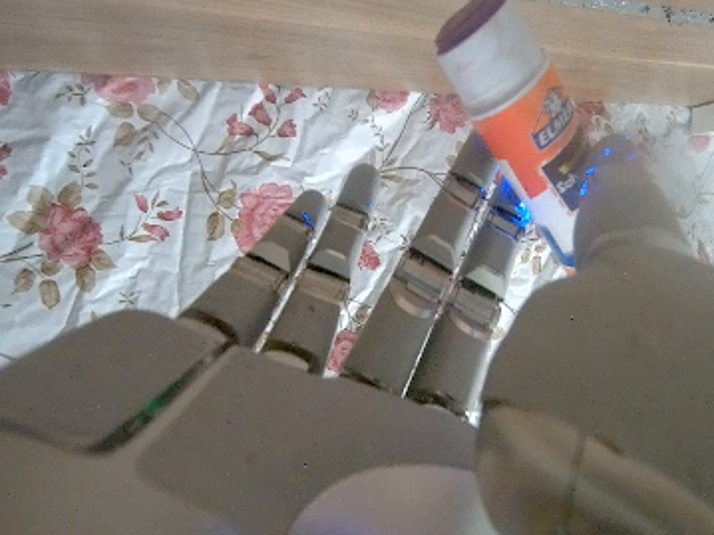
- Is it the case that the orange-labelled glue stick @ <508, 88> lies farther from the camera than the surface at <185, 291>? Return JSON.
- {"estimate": false}
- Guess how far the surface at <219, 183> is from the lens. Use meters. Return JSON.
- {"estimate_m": 0.518}
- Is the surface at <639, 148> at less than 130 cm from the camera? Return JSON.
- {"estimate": true}
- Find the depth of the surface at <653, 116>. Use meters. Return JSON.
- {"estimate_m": 0.671}
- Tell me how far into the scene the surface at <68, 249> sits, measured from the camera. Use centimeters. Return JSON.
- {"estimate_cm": 49.0}
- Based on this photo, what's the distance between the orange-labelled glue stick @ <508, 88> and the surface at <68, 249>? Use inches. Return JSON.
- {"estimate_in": 19.6}
